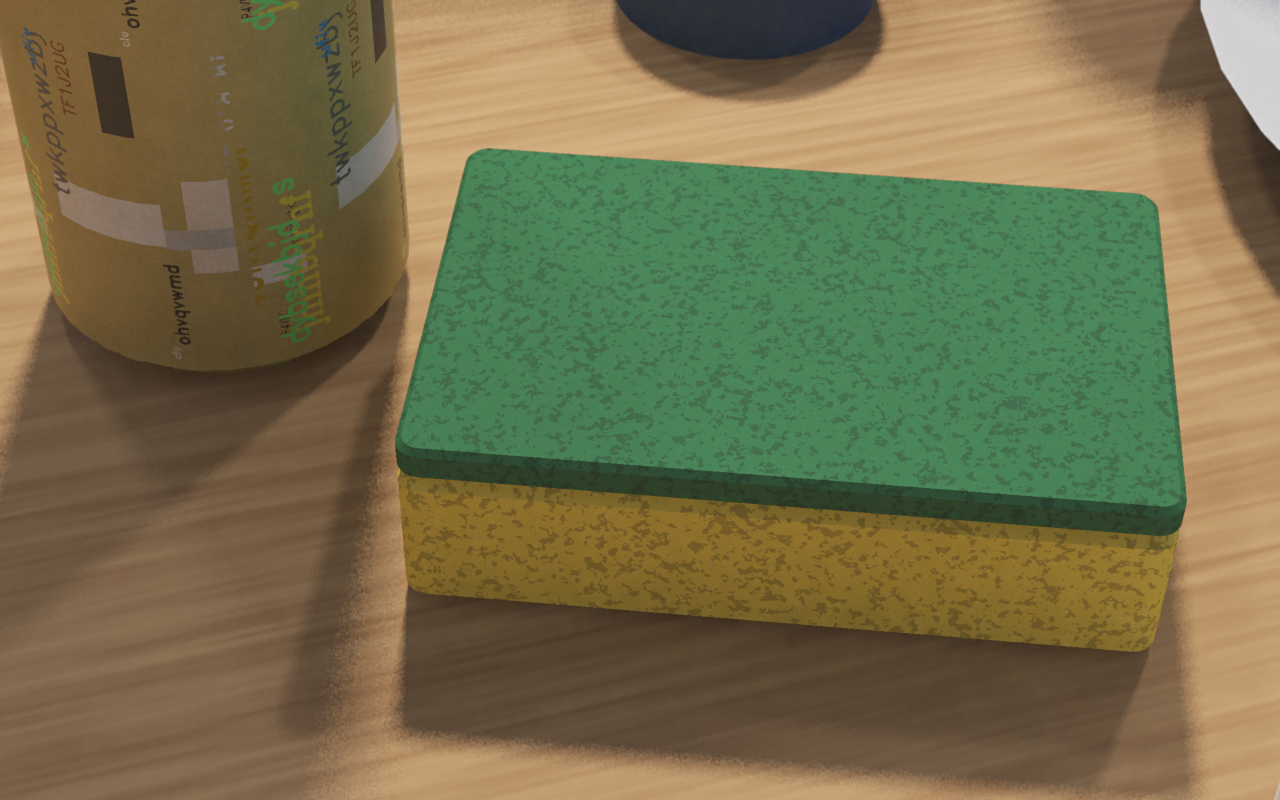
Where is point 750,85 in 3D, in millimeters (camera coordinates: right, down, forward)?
(22, -62, 461)

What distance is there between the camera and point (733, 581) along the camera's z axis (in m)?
0.35

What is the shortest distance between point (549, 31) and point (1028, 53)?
0.10 metres

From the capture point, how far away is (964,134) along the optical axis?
450mm

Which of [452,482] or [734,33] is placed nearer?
[452,482]

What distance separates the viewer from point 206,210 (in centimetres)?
36.7

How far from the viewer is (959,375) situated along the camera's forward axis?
352 millimetres

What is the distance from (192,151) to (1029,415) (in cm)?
13.3

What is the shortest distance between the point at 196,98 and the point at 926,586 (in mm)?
131

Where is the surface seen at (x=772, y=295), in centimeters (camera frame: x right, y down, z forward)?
(2.1, -1.6, 36.5)

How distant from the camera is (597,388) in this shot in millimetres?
349

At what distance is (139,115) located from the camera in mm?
354

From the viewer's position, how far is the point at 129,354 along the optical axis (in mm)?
391

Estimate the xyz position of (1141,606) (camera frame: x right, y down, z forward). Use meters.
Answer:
(0.074, 0.030, 0.345)

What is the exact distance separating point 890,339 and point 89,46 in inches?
5.03

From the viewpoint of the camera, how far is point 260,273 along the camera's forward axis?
0.38m

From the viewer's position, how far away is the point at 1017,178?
1.443 ft

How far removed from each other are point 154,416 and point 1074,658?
0.509 feet

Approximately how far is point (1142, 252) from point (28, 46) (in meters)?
0.18

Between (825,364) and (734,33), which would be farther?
(734,33)
